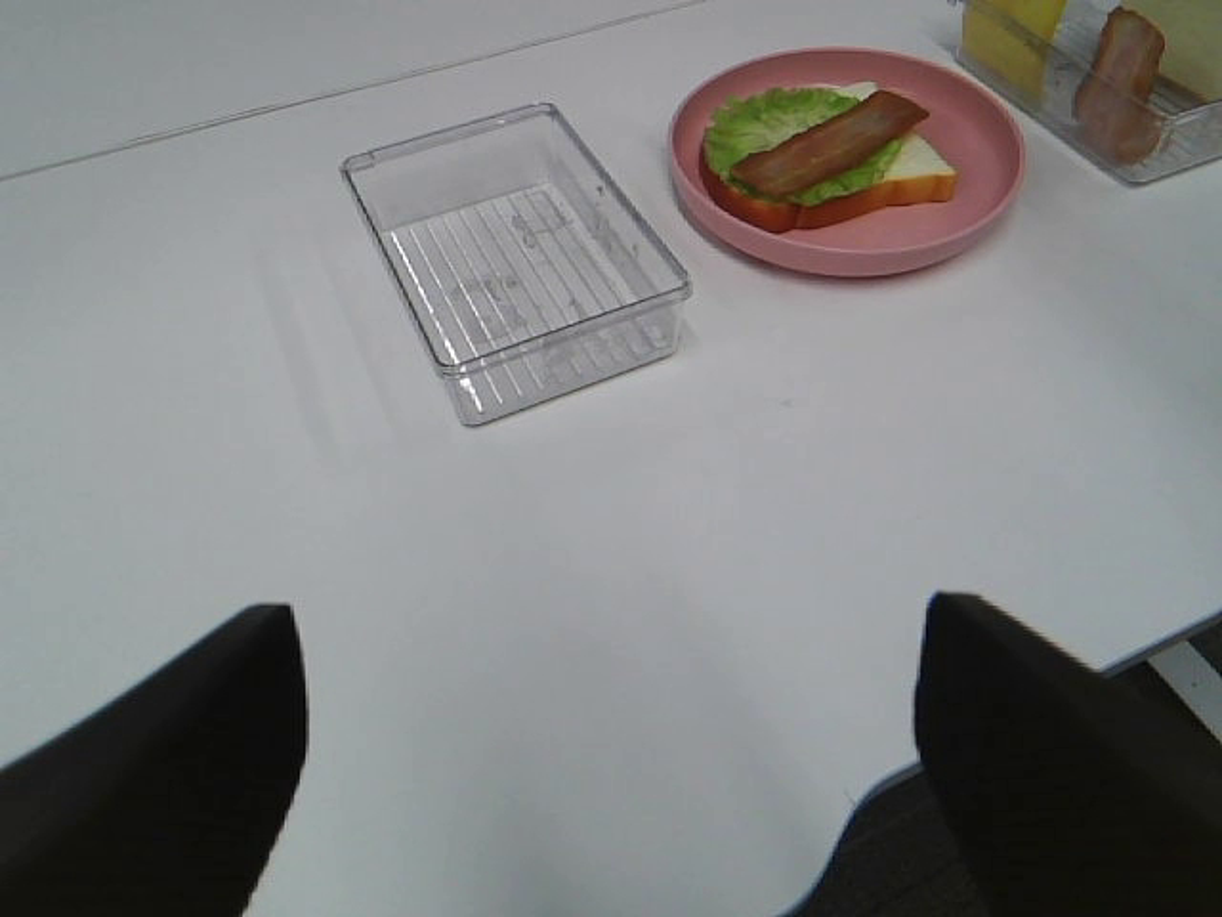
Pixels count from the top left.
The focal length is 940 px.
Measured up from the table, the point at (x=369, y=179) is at 3.6 cm.
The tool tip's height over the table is 24.6 cm.
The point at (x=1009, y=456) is 0.0 cm above the table.
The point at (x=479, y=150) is 3.4 cm above the table.
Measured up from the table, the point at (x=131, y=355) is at 0.0 cm.
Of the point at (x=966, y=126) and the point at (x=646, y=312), the point at (x=646, y=312) is higher.
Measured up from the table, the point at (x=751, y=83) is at 2.1 cm.
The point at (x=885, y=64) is 2.9 cm above the table.
